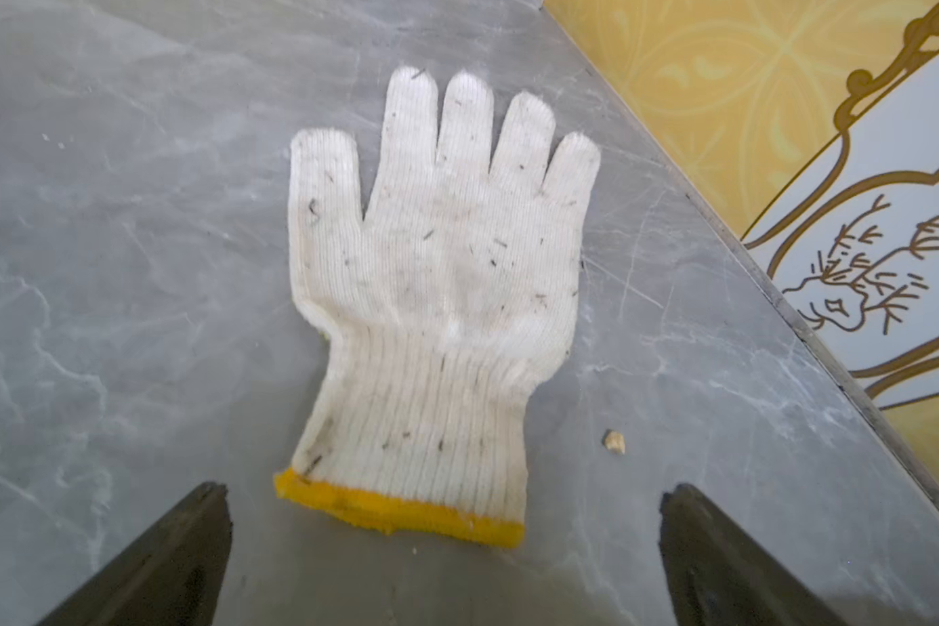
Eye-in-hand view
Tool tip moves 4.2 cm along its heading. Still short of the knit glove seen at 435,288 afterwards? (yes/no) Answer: Yes
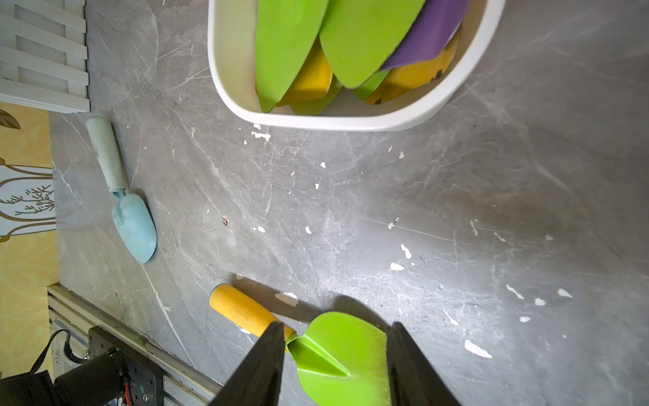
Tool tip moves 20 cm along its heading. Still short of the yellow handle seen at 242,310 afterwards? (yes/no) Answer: No
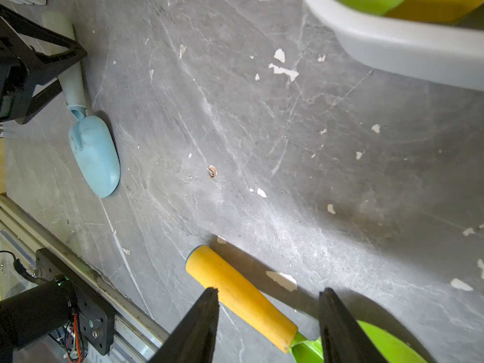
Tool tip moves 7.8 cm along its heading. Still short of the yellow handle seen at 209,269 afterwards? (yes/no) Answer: No
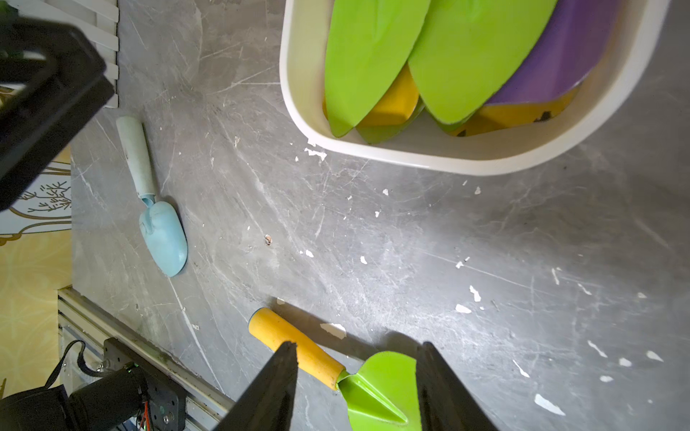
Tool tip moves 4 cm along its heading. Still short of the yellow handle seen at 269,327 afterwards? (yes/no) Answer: Yes
